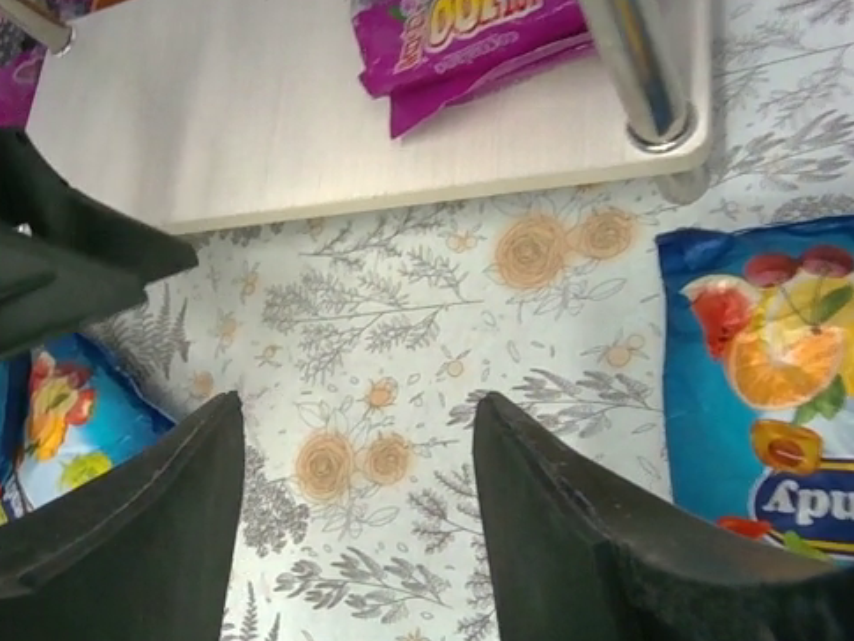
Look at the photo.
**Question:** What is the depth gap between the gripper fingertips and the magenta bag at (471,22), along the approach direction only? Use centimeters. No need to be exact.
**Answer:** 24 centimeters

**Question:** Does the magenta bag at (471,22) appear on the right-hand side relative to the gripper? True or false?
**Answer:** True

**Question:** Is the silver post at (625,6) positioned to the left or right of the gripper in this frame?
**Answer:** Right

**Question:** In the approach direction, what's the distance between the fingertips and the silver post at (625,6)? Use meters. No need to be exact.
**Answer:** 0.16 meters

